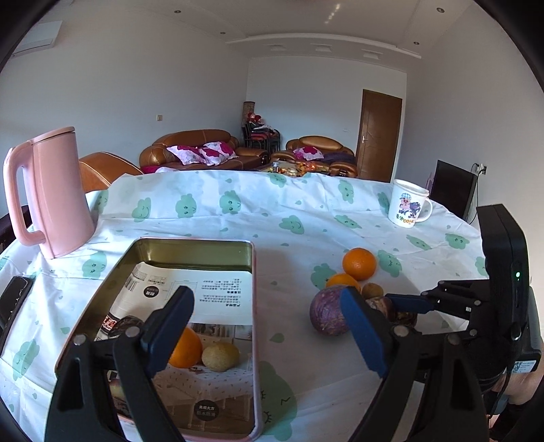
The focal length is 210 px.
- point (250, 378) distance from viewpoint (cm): 13.6
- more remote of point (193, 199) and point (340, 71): point (340, 71)
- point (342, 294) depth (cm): 10.9
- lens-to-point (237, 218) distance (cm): 38.6
